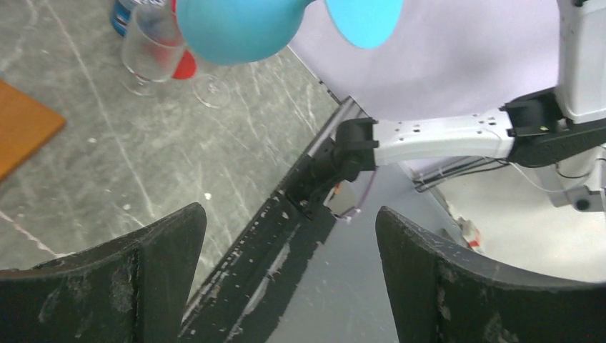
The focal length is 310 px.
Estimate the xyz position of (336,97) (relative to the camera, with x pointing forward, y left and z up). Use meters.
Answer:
(0.800, -0.090, 0.197)

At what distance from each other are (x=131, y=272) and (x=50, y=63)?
434mm

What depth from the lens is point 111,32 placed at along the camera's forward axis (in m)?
0.45

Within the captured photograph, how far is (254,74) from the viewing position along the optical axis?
0.61 meters

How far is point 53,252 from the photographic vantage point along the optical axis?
0.31 metres

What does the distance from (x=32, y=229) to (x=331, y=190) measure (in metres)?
0.43

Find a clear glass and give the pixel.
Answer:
(146, 51)

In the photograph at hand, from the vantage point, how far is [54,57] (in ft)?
1.28

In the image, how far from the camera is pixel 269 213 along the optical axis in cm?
49.6

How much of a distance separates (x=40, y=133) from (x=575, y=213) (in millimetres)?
1235

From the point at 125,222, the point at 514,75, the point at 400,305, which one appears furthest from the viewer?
the point at 514,75

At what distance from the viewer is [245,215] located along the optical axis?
47.0 centimetres

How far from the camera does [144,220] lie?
37.9 cm

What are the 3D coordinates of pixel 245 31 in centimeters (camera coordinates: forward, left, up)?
(20.7, 3.8, 9.6)

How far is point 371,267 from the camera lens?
0.59 metres

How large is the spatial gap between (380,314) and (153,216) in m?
0.42

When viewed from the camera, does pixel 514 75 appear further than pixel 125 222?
Yes

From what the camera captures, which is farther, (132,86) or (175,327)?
(132,86)
